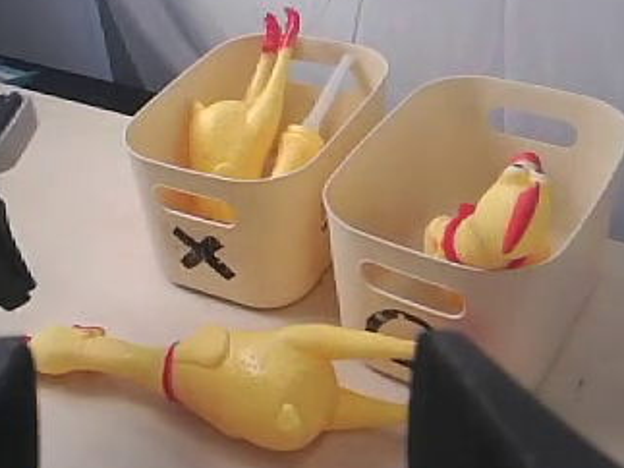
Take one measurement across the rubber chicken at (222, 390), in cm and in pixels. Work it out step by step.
Real span ~ 7.0 cm
Edges: (222, 329), (222, 432)
Apparent span = 432 - 329 = 103 px
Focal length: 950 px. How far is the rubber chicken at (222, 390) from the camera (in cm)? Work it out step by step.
Depth = focal length * real span / apparent span = 950 * 7.0 / 103 = 64.6 cm
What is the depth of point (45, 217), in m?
0.977
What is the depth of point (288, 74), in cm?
91.7
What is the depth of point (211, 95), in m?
0.923
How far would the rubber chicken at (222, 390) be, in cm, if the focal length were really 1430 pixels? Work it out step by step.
Depth = focal length * real span / apparent span = 1430 * 7.0 / 103 = 97.2 cm
